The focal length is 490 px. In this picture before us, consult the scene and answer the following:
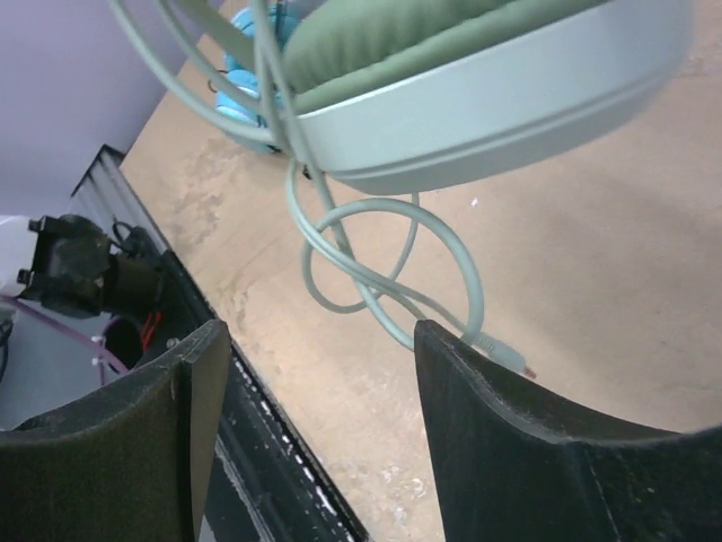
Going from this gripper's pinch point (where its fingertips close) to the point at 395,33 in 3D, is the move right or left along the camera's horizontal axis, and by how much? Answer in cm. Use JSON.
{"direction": "right", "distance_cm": 1.9}

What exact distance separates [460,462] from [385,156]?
2.72 inches

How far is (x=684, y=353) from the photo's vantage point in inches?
11.15

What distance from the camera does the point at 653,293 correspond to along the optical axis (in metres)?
0.298

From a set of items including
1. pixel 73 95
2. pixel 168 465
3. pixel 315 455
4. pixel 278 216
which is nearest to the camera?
pixel 168 465

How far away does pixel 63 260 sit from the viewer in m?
0.418

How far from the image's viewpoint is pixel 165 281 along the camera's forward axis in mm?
531

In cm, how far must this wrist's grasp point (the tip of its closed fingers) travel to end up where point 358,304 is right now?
24.9

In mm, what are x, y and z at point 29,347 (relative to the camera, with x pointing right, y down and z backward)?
(-477, 109, -665)

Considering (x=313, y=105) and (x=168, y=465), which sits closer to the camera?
(x=168, y=465)

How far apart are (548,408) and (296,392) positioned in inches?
13.87

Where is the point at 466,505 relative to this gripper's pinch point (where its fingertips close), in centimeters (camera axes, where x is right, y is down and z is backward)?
(3.3, 2.9, 5.1)

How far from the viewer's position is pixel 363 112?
0.113 m

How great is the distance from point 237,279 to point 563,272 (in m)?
0.302

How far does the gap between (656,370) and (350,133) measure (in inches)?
10.04

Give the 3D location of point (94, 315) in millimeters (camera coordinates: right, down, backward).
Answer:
(-259, 43, -456)

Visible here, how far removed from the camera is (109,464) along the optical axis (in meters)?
0.066

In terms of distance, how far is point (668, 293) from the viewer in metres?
0.295

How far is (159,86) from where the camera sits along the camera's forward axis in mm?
698

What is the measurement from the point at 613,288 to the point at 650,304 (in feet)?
0.071

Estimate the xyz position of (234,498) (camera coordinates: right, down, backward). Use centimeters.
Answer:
(-10.9, 19.5, -40.7)

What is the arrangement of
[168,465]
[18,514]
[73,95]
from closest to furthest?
[18,514], [168,465], [73,95]

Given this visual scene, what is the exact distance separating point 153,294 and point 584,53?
503 millimetres

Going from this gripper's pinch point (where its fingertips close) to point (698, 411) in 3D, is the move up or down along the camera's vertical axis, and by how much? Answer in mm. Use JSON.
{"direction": "down", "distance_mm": 58}

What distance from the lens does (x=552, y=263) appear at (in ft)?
1.093

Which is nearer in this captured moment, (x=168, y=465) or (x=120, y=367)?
(x=168, y=465)

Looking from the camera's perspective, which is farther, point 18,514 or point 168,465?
point 168,465
